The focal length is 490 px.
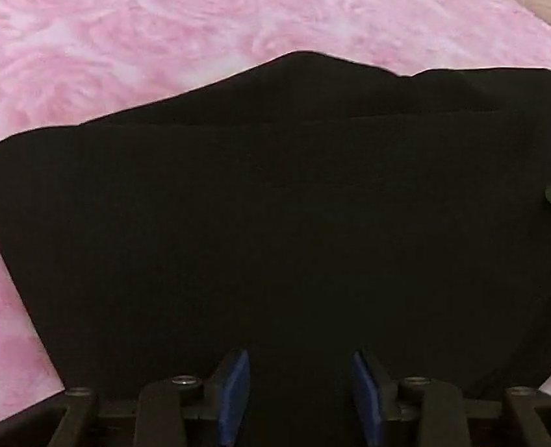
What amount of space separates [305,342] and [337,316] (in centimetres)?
1.7

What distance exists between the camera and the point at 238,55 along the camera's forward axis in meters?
0.360

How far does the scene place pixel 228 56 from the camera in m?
0.353

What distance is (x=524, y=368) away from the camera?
0.627 feet

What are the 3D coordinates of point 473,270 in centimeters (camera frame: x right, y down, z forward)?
(8.9, 2.1, 20.5)

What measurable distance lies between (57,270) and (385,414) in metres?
0.130

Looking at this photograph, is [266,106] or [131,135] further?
[266,106]

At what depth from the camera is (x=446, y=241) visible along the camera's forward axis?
0.210m

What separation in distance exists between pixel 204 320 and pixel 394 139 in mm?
133

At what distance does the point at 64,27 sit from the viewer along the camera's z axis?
32.1 cm

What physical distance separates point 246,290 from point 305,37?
31.3cm

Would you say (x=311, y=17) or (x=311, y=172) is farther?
(x=311, y=17)

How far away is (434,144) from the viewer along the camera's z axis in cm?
24.1

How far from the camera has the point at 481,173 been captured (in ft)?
0.794

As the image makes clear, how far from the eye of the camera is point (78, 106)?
264 mm

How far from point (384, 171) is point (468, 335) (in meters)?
0.085

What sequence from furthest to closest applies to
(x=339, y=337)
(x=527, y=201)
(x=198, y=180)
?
(x=527, y=201)
(x=198, y=180)
(x=339, y=337)

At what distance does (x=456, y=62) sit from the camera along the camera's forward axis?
20.01 inches

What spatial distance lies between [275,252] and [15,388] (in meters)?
0.112

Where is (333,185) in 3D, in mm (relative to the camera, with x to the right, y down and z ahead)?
(26, -17, 213)

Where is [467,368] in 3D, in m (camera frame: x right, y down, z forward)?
(0.077, 0.059, 0.179)

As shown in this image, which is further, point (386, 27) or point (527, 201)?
point (386, 27)

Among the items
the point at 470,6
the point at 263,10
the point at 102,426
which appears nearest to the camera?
the point at 102,426
